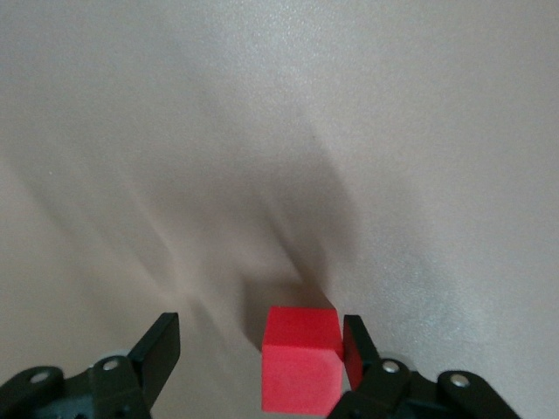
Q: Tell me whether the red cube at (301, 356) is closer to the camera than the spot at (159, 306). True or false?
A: true
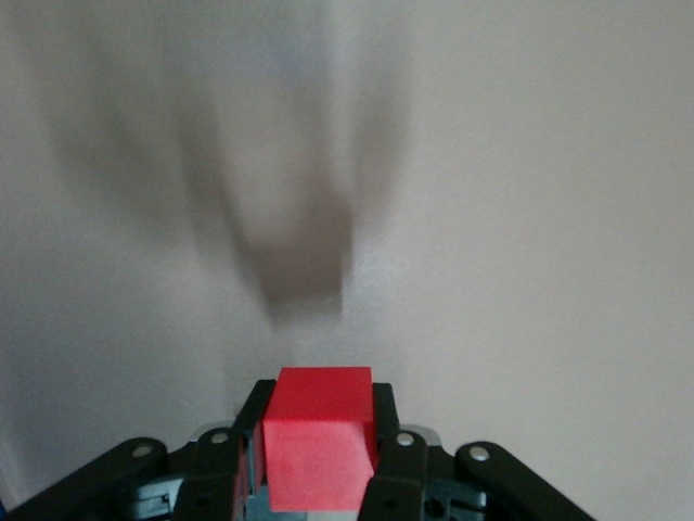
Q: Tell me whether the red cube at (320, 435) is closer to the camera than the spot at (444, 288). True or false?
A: true
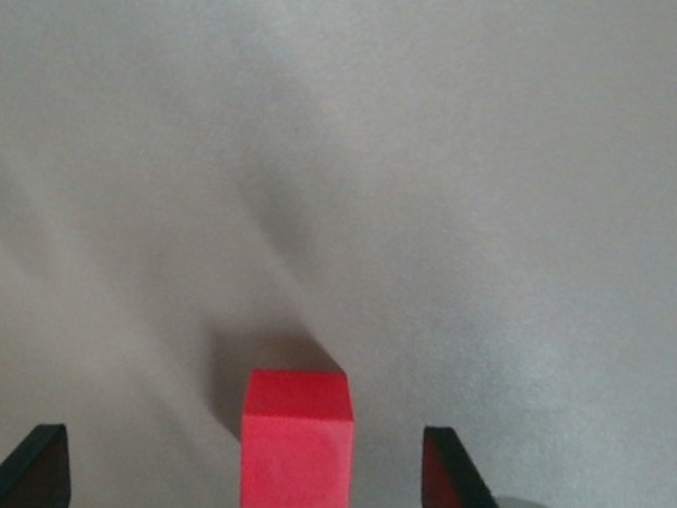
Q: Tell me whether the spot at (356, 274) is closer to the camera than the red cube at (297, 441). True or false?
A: false
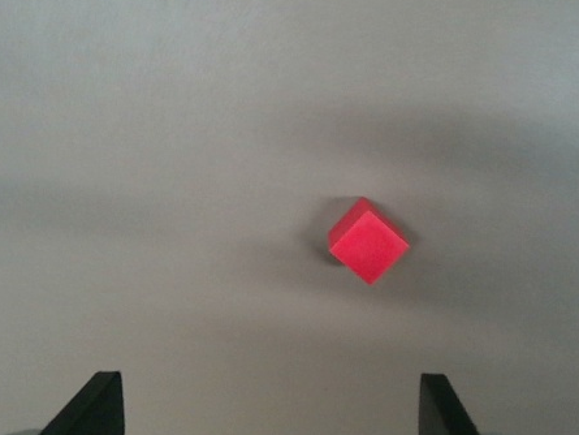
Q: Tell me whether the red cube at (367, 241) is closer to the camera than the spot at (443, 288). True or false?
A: true
